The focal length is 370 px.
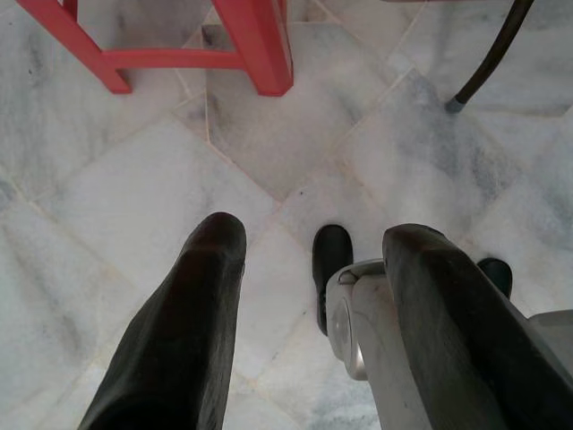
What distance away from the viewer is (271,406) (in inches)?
25.26

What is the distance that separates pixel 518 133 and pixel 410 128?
18.7cm

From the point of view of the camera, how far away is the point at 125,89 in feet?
2.03

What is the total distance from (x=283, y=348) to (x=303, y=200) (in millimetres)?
263

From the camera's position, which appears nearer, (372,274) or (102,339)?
(372,274)

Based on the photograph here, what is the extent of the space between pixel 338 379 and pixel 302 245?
0.796 ft

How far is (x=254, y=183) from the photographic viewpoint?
63.8 cm

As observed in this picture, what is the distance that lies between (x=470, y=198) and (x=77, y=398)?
78.9 centimetres

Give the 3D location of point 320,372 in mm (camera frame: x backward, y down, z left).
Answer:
(-636, 273, -55)

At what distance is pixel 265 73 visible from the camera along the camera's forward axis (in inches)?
21.40

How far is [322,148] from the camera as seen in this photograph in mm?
635

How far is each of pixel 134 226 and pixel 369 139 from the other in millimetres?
442

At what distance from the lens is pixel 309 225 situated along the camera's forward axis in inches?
25.12

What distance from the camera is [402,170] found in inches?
24.94

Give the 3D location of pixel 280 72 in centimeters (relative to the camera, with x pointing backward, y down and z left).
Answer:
(-55.4, -21.9, 1.2)

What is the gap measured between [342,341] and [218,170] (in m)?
0.42

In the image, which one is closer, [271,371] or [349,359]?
[349,359]

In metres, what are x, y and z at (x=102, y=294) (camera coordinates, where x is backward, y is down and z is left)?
(-0.653, 0.141, 0.334)

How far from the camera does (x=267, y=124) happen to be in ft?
2.08

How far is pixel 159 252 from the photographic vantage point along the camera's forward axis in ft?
2.12

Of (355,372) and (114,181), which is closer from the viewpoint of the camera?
(355,372)
